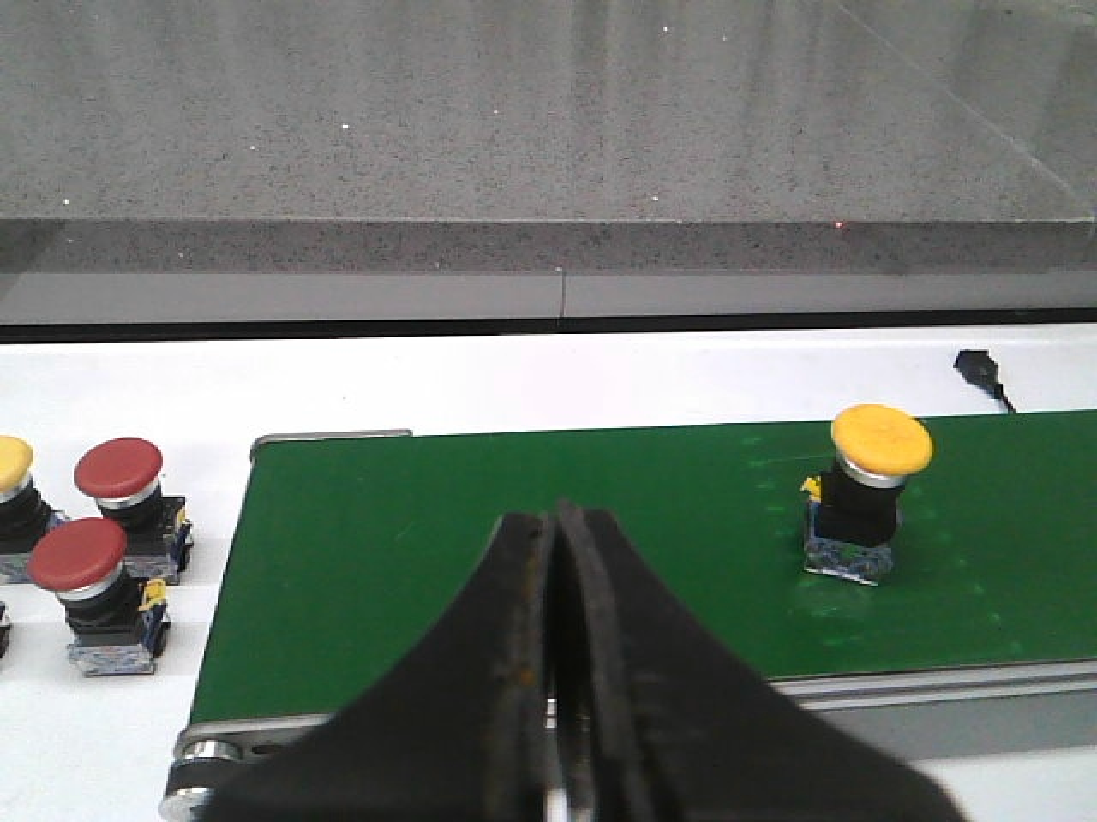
**If the left and right halves of the photo were swapped, would the yellow button at column 878, row 437 end up in the right half?
(A) yes
(B) no**
B

**For the yellow button at column 878, row 437 to come early in a sideways sweep across the picture, which side should the sweep start on, left or right?
(A) right
(B) left**
A

